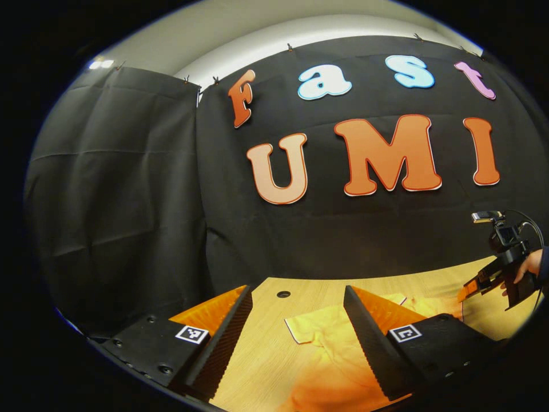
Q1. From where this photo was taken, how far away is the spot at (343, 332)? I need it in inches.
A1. 13.4 in

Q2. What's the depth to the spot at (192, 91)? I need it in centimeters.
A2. 95.2 cm

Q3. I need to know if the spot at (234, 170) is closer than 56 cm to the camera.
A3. No

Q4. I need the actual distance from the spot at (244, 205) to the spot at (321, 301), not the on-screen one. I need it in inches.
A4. 23.5 in

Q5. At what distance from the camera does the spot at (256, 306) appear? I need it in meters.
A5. 0.574 m

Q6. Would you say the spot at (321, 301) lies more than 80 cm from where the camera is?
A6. No

